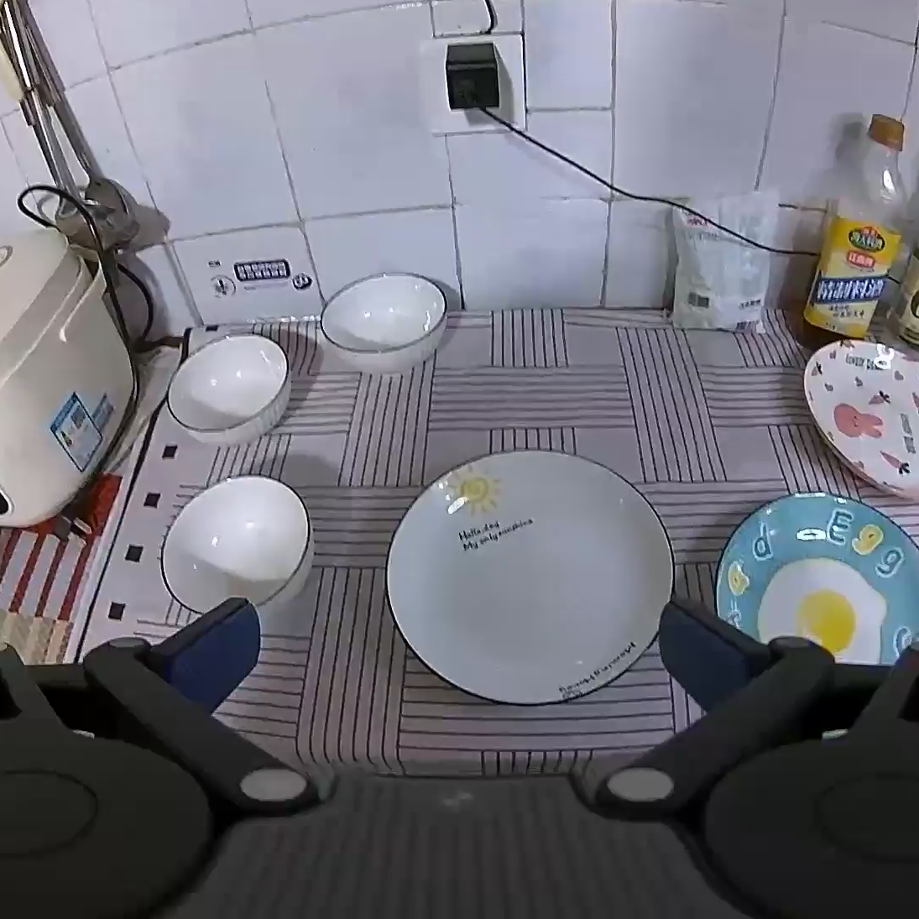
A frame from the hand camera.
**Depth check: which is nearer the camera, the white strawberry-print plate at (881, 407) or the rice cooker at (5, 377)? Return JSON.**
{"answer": "rice cooker"}

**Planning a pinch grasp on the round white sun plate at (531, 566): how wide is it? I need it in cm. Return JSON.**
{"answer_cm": 20.0}

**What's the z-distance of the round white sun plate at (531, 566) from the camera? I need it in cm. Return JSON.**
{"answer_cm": 45.5}

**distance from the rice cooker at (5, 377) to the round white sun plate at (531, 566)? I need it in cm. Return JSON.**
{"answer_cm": 44.1}

